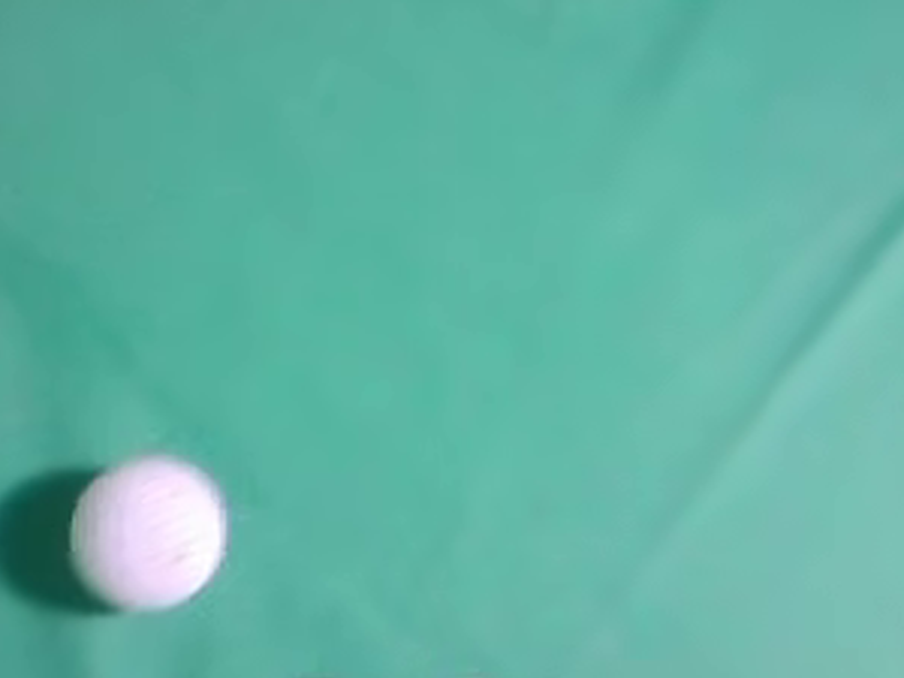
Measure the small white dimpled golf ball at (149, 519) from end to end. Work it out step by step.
Actual size ≈ 4.1 cm
Edges: (149, 456), (149, 610)
Apparent size = 610 − 456 = 154 px
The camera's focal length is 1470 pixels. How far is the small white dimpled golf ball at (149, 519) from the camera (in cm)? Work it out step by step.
Distance = focal length × actual size ÷ apparent size = 1470 × 4.1 ÷ 154 = 39.1 cm
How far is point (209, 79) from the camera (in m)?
0.463
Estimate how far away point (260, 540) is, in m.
0.426
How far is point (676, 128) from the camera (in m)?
0.462
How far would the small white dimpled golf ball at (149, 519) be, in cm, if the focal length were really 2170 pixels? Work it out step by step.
Distance = focal length × actual size ÷ apparent size = 2170 × 4.1 ÷ 154 = 57.8 cm
